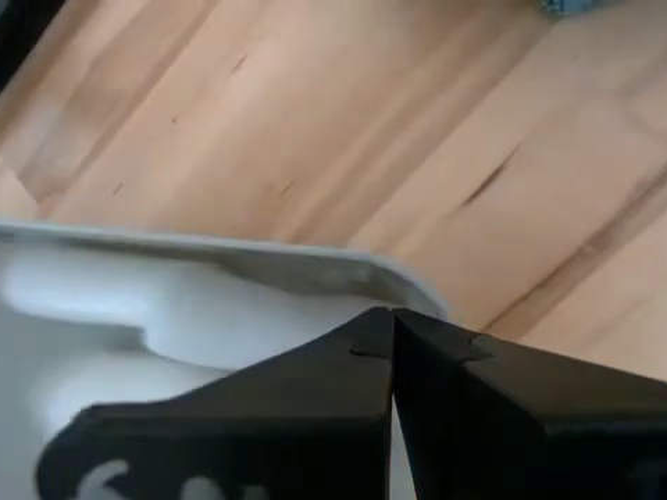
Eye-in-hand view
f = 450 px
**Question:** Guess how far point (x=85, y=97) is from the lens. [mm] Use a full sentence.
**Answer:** Point (x=85, y=97) is at a depth of 227 millimeters.

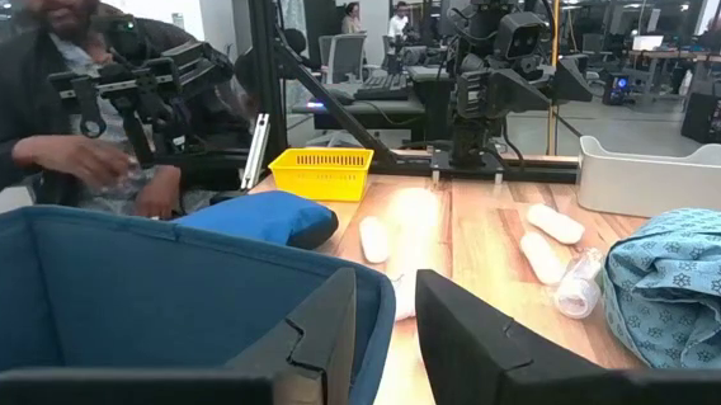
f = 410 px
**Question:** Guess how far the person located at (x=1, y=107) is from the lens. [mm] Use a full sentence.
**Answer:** The person located at (x=1, y=107) is at a depth of 669 millimeters.

